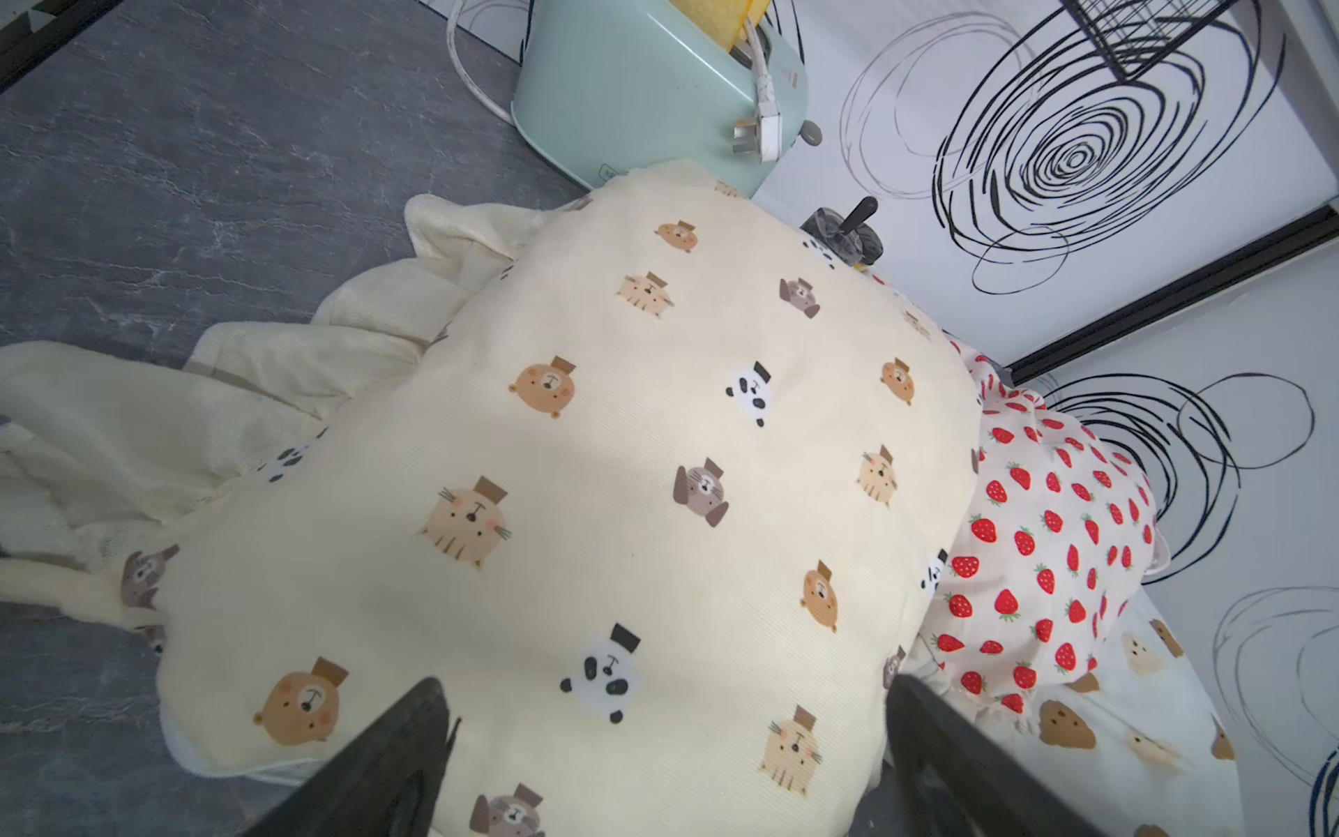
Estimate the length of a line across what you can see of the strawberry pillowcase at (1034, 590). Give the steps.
Actual size ≈ 24.3 cm
Edges: (1019, 713), (1058, 412)
Size in the image = √((1058 - 1019)² + (713 - 412)²) = 304 px
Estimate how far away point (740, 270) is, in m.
0.266
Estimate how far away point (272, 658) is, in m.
0.156
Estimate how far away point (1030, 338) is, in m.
0.805
